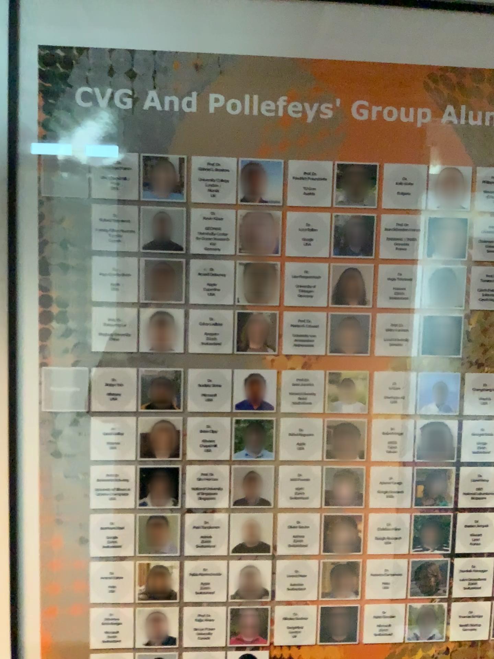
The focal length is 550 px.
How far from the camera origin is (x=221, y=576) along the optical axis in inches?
36.1

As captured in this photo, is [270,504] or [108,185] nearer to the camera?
[108,185]

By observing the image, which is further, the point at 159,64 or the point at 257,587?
the point at 257,587

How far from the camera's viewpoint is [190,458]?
0.90 metres

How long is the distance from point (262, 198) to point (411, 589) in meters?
0.70

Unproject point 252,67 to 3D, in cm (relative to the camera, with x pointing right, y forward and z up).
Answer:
(1, 86, 40)

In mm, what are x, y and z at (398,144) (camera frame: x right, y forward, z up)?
(245, 884, 285)

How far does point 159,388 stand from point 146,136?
0.40 meters

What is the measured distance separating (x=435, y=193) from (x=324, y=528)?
22.8 inches

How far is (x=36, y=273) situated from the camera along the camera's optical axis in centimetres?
87

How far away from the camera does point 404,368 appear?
91 cm

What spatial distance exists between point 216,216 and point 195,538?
526mm

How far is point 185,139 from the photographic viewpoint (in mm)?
860

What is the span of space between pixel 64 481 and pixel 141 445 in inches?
5.4

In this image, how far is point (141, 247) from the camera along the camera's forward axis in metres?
0.87

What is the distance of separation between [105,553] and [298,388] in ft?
1.36

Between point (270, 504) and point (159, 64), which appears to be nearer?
point (159, 64)

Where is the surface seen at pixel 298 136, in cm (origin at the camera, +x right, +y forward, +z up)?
(8, 87, 29)

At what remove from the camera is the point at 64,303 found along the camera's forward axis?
0.87 metres

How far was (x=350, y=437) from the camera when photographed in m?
0.91

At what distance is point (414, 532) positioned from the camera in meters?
0.93
